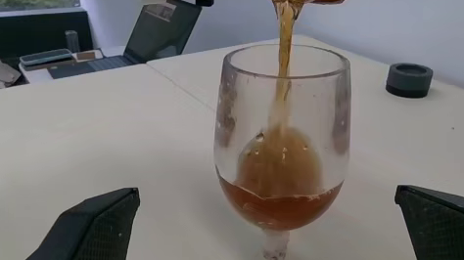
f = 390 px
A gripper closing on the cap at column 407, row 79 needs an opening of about 6.3 cm.
